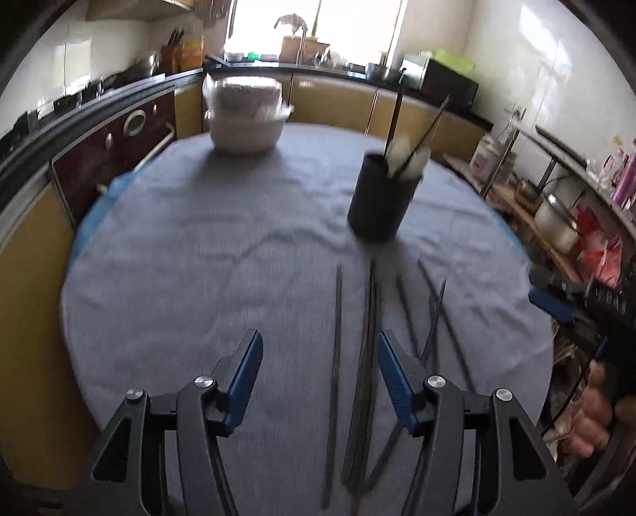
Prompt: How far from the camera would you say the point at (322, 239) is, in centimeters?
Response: 30.9

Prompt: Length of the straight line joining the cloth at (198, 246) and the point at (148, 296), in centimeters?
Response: 8.8

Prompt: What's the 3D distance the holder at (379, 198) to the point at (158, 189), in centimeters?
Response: 35.2

